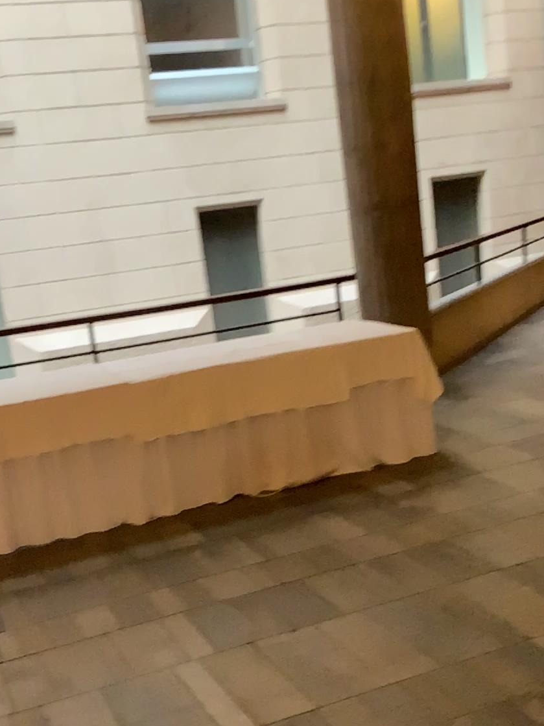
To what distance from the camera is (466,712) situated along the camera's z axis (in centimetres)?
298

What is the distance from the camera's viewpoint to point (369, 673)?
332cm

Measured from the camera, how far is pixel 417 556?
4.33 m

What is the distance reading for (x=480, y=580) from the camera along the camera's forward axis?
13.0 ft

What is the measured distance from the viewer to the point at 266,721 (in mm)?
3093
